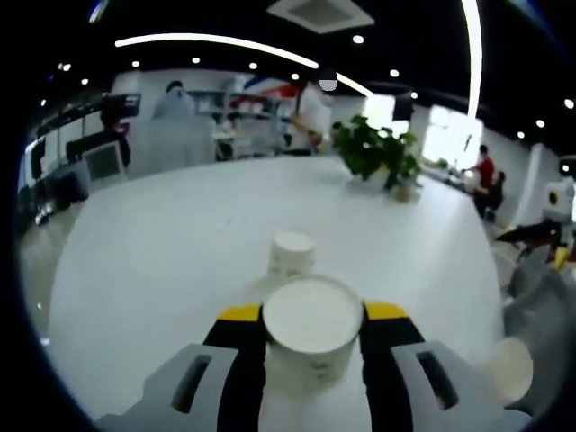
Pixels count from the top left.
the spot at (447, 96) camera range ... 278.8 centimeters
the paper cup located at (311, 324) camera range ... 8.5 centimeters
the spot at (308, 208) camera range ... 52.1 centimeters
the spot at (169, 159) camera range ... 70.4 centimeters
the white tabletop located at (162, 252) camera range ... 27.2 centimeters
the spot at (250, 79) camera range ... 392.5 centimeters
